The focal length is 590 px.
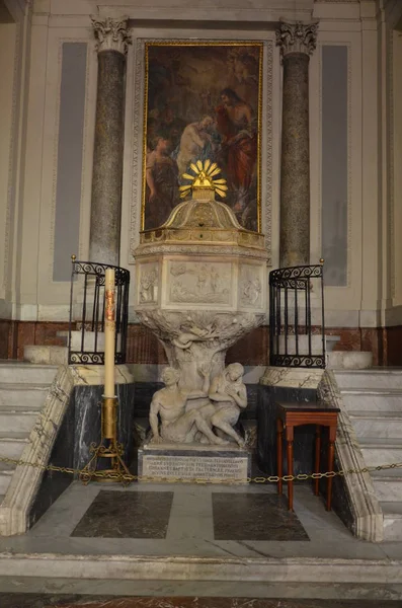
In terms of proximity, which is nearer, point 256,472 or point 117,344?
point 256,472

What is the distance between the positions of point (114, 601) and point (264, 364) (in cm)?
525

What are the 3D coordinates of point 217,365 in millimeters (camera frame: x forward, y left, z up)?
(5723, -157, -593)

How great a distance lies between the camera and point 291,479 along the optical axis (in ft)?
14.0

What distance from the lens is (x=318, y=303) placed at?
8156 millimetres

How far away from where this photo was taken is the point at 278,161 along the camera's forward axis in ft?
28.3

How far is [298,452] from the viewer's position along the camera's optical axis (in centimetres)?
522

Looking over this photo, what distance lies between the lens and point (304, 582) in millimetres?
3275

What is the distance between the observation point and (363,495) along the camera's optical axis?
12.8ft

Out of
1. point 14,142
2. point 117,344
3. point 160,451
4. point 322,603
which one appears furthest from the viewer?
point 14,142

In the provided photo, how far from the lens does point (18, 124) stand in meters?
8.44

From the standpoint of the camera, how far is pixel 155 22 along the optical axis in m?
8.67

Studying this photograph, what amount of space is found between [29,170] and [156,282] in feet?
13.6

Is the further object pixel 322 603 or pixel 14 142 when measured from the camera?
pixel 14 142

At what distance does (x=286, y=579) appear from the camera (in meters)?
3.29

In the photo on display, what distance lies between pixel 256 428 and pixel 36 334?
377 cm

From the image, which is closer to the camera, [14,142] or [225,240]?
[225,240]

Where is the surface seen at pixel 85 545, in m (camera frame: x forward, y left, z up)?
(3.55, 0.69, -1.45)

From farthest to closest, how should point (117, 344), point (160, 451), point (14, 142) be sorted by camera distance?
point (14, 142), point (117, 344), point (160, 451)

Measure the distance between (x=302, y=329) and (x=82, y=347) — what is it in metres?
3.02

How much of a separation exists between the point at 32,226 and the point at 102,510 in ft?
17.4

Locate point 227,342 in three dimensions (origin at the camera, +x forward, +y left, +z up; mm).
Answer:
(5668, -252, -364)

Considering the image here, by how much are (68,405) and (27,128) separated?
5.22m
